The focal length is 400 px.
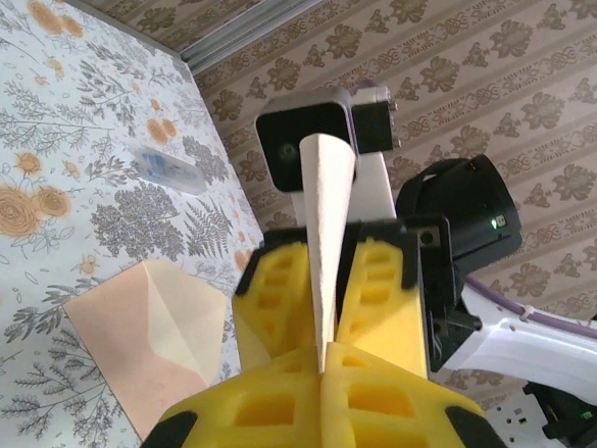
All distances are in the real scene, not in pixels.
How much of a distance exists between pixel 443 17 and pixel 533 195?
0.369 metres

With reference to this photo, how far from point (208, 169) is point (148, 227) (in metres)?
0.230

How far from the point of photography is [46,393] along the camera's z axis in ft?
0.969

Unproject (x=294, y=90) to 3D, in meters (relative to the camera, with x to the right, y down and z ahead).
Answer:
(-0.008, -0.272, 0.805)

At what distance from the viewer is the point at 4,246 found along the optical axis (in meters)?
0.312

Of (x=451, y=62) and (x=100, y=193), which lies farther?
(x=451, y=62)

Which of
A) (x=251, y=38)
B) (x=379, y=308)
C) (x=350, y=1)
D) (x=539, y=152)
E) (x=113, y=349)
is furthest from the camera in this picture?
(x=251, y=38)

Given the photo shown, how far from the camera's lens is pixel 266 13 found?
0.777m

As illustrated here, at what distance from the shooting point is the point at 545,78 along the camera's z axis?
27.05 inches

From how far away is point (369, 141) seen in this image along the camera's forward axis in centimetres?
17.6

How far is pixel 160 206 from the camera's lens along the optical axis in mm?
518

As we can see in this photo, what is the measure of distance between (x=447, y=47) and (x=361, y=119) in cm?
66.8

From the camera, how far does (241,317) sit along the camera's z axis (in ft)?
0.460

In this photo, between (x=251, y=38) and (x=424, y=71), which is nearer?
(x=424, y=71)

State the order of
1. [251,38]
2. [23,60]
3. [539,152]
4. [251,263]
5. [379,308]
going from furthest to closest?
[251,38] > [539,152] > [23,60] > [251,263] > [379,308]

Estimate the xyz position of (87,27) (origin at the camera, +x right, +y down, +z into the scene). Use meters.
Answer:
(-0.279, -0.261, 0.528)

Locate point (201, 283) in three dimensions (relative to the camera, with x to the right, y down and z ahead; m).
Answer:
(-0.128, 0.078, 0.531)

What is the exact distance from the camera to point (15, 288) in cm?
30.6

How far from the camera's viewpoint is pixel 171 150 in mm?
600

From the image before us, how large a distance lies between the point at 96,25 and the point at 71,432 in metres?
0.508

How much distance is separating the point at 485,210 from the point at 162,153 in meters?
0.426

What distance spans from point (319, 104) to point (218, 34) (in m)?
0.731

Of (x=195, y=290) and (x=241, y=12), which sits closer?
(x=195, y=290)
